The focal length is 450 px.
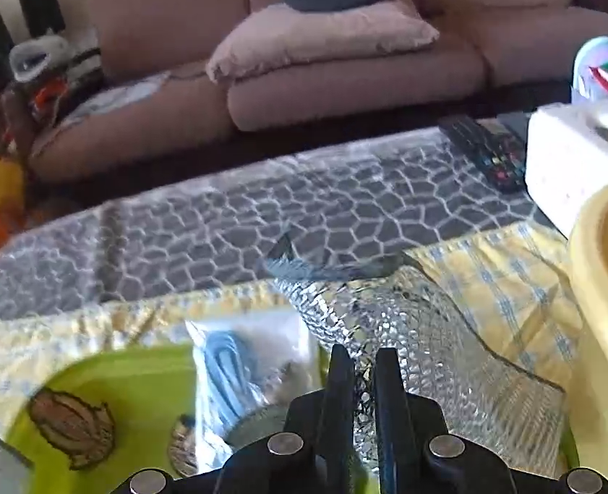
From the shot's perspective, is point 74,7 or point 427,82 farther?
point 74,7

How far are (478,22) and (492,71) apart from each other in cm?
26.8

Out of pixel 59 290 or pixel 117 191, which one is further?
pixel 117 191

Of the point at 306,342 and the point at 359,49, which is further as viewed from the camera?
the point at 359,49

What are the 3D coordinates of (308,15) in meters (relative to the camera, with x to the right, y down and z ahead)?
(-0.003, -0.547, 0.957)

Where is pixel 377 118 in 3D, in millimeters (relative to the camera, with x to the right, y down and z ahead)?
(169, -302, 1004)

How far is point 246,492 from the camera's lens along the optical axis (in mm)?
65

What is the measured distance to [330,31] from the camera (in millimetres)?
906

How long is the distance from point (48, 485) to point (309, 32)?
3.113ft

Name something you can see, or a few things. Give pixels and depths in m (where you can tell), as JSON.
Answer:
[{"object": "blue cable", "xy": [235, 376]}, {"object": "white box", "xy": [596, 152], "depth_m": 0.282}, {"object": "remote", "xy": [481, 152], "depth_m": 0.467}, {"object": "brown sofa", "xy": [360, 82], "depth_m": 0.942}]

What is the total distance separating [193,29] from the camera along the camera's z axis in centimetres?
140.0

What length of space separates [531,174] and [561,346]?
0.616ft

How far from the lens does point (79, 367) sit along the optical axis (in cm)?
29.5

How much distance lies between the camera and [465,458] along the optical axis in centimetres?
6.9

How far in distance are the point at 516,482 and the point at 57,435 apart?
31.6 centimetres

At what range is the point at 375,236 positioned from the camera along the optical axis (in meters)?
0.420

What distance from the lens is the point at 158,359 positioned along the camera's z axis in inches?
11.50

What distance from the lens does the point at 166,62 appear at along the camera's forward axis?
143.9 centimetres
